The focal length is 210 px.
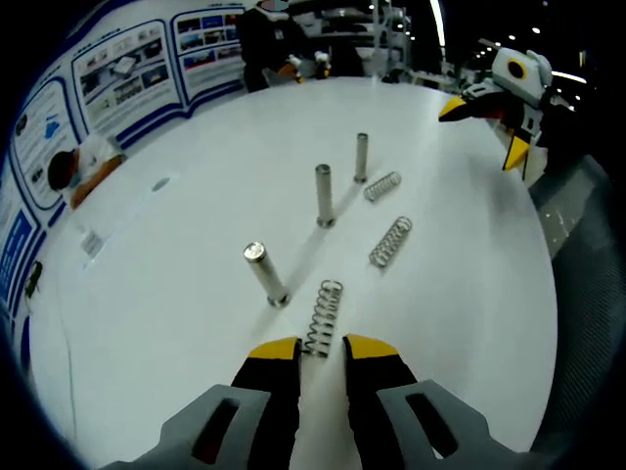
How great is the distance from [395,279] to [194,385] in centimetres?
17.0

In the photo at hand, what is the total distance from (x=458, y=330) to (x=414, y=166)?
21.6 cm

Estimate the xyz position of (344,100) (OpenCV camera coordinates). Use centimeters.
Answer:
(8.4, -43.3, 53.6)

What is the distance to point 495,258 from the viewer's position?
5.81 inches

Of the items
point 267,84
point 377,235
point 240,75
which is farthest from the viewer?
point 240,75

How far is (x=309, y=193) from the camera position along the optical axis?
8.74 inches

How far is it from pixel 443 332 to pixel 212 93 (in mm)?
2492

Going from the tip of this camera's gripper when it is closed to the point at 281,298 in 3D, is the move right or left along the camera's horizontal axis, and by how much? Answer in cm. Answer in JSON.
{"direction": "left", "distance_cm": 2.8}

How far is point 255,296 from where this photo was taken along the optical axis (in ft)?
0.485

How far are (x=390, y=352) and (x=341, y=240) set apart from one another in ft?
0.357

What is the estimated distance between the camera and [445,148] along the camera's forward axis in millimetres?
296

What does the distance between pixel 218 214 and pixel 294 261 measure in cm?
11.3

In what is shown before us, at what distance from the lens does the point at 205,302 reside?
145 mm

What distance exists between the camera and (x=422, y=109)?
0.493 m

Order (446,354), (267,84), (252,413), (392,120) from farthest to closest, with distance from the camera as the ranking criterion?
(267,84) > (392,120) > (446,354) > (252,413)

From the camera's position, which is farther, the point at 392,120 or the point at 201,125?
the point at 201,125

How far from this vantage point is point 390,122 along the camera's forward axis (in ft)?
1.240

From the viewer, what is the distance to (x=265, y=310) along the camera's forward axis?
139 mm

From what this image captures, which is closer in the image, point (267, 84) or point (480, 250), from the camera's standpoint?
point (480, 250)

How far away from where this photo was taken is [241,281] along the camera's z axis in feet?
0.514

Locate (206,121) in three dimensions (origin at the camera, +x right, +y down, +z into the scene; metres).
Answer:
(-0.382, -0.407, 0.557)

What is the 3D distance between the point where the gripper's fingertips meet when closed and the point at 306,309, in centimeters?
2.8

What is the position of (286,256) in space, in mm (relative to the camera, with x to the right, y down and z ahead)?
(-26, 13, 170)

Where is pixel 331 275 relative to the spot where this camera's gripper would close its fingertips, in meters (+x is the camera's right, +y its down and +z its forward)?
(0.007, -0.032, 0.040)

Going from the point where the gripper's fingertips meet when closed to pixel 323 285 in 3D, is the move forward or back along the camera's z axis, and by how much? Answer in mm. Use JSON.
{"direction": "forward", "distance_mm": 35}

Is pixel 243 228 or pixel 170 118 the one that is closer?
pixel 243 228

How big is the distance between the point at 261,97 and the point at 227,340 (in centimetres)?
92.1
